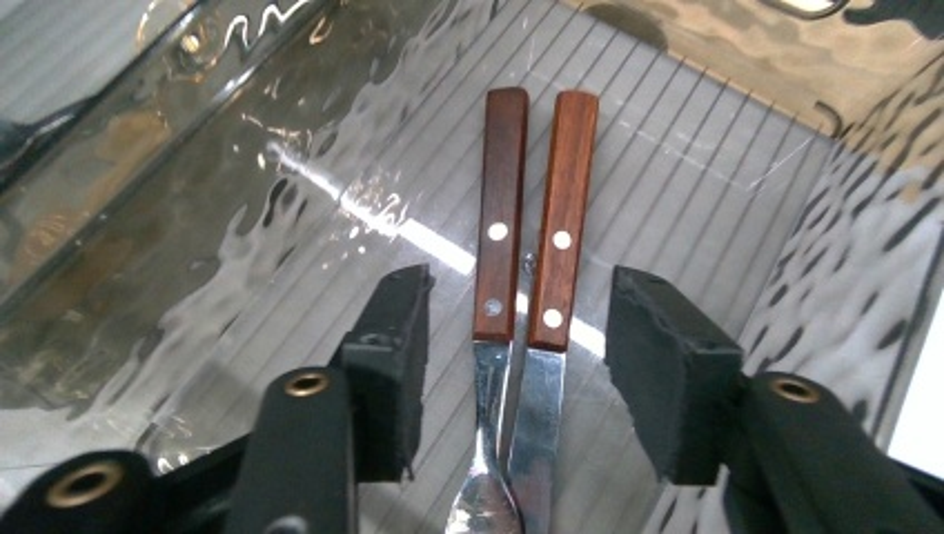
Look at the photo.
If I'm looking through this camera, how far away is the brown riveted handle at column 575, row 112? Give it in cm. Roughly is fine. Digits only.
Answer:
18
